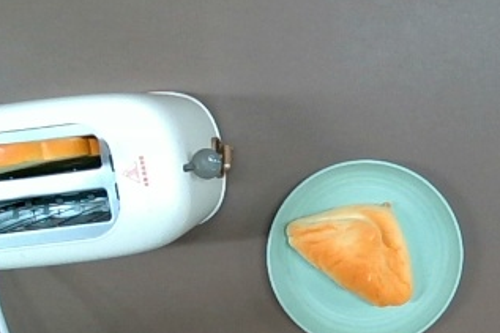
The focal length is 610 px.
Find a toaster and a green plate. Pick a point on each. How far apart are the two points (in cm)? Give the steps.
Toaster: pixel (73, 179), depth ~ 47.1 cm
Green plate: pixel (319, 305), depth ~ 64.0 cm
Offset across the image ~ 22.0 cm
Depth offset = 64.0 - 47.1 = 16.9 cm
Distance = sqrt(offset across the image**2 + depth offset**2) = sqrt(22.0**2 + 16.9**2) = 27.7 cm
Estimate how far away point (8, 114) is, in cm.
45.9
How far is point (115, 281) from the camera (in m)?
0.649
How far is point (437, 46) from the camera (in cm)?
59.8
